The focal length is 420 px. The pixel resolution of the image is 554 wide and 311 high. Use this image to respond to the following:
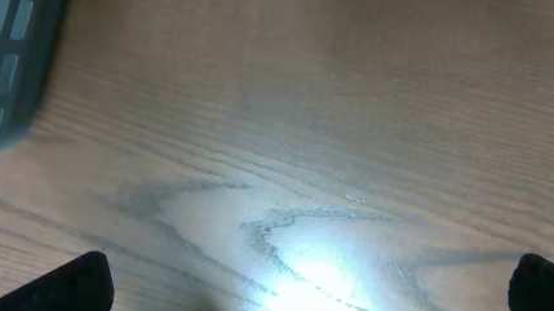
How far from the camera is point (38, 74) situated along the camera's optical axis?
0.312 meters

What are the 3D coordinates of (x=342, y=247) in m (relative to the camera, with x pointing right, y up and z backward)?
(0.049, -0.067, -0.311)

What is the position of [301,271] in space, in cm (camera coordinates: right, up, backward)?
(1.9, -8.6, -31.7)

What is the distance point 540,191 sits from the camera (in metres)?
0.285

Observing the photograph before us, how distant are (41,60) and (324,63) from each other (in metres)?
0.203

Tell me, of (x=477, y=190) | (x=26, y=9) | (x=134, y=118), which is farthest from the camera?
(x=134, y=118)

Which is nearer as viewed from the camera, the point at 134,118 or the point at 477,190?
the point at 477,190

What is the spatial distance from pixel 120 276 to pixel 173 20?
0.199m

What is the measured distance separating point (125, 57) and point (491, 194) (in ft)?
0.932

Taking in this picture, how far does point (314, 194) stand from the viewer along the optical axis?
1.012 feet

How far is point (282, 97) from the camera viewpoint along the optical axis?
0.303m

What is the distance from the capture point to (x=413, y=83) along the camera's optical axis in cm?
28.8

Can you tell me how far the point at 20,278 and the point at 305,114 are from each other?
10.21 inches

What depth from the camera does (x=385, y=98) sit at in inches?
11.51

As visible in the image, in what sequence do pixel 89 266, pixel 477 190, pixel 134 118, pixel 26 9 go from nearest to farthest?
pixel 89 266
pixel 26 9
pixel 477 190
pixel 134 118

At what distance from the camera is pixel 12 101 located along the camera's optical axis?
29.3 cm

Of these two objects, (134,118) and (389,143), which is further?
(134,118)

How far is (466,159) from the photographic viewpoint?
29.0cm

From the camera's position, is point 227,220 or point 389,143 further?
point 227,220

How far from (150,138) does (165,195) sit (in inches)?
1.74

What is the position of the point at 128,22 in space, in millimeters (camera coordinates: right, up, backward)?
(-109, 98, -311)

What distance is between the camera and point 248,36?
30.0 cm

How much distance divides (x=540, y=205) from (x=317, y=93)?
178mm
